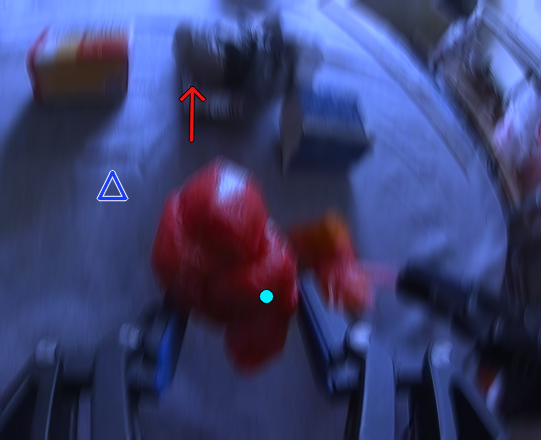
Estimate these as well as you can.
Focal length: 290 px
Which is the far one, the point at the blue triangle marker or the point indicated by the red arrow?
the point indicated by the red arrow

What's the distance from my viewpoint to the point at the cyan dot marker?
9.2 centimeters

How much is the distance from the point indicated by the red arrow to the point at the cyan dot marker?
17.3 centimeters

